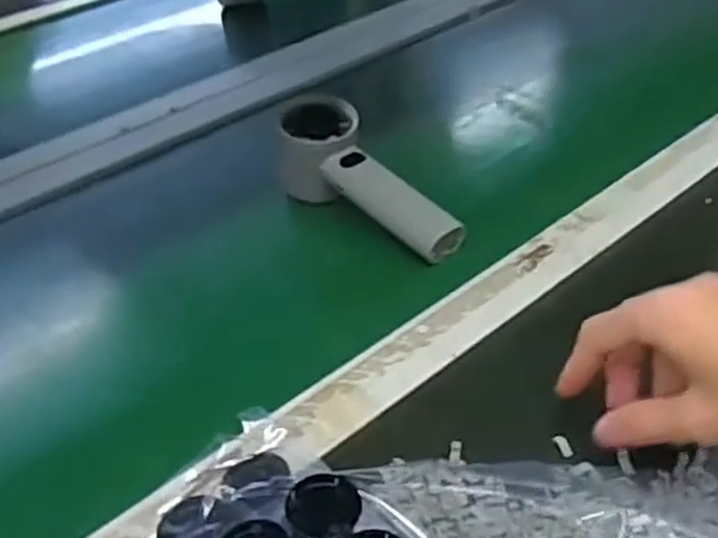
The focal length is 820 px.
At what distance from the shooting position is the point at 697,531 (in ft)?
1.150

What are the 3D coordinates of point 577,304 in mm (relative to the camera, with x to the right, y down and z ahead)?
(127, 21, 475)

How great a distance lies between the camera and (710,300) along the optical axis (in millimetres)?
329

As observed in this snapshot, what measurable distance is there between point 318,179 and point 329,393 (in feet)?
0.645

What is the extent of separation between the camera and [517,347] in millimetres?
456

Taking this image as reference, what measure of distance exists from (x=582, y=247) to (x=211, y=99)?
38.8cm

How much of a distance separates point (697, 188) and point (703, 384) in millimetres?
266

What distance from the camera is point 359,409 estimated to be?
1.375 feet

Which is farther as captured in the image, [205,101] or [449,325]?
[205,101]

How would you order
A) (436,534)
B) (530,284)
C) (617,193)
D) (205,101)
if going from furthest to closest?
(205,101) > (617,193) > (530,284) > (436,534)

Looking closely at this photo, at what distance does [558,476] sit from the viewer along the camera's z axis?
1.247ft

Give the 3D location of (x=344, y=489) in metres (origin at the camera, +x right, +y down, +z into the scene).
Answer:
(-0.006, 0.090, 0.333)

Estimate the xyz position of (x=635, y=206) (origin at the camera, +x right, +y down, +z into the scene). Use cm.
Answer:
(18.2, -4.1, 53.5)

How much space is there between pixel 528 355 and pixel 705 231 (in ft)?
0.547

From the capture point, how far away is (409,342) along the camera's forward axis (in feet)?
1.494

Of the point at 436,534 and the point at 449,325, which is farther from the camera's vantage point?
the point at 449,325

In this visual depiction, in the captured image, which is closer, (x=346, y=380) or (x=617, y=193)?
(x=346, y=380)

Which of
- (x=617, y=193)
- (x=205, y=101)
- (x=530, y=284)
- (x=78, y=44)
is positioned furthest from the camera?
(x=78, y=44)

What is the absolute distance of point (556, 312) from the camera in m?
0.471

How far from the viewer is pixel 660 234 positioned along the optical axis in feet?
1.718

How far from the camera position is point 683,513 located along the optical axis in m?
0.358

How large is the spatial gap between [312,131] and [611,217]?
0.692 feet
